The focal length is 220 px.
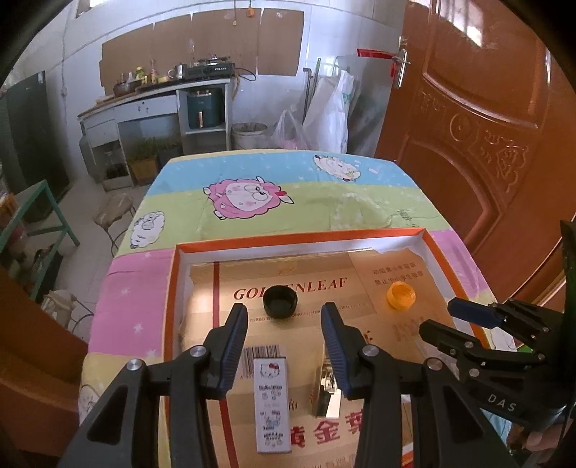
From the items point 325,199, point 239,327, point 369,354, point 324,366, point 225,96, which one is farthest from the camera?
point 225,96

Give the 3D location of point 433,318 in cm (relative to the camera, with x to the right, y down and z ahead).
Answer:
(16.1, 7.3, 19.5)

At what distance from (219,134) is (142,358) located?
5.236ft

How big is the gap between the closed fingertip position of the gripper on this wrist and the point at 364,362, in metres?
0.066

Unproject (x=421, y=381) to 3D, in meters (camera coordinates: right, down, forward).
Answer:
(0.051, 0.048, 0.060)

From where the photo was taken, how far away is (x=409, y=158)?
70.1 centimetres

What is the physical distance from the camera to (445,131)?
0.488 m

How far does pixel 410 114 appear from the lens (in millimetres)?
621

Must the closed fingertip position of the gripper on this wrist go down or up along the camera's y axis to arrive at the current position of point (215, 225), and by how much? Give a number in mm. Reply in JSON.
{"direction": "up", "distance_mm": 67}

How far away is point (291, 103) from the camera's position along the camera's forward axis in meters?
1.569

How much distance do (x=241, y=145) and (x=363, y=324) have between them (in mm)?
1611

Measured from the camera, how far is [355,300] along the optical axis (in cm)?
20.7

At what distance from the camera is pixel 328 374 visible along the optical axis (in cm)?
14.4

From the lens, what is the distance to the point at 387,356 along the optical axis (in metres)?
0.072

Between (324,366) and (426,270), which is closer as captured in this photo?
(324,366)

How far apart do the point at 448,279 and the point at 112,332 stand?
37.3cm

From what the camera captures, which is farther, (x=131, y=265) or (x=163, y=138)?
(x=163, y=138)

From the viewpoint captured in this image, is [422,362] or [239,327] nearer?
[239,327]

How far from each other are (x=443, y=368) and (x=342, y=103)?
1343 mm

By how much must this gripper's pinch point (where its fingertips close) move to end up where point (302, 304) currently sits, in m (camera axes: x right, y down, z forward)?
(0.016, 0.015, 0.071)

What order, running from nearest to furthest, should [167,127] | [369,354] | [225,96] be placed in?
[369,354]
[225,96]
[167,127]

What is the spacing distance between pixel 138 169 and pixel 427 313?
1858 mm

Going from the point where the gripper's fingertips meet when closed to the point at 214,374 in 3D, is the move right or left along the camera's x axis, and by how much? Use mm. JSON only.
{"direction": "left", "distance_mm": 26}

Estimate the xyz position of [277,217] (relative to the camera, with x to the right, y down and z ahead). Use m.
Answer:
(-0.011, -0.045, 0.290)

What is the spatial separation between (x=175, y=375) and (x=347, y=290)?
18.3cm

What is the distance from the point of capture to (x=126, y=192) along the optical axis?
138.8 cm

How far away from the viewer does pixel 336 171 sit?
15.76 inches
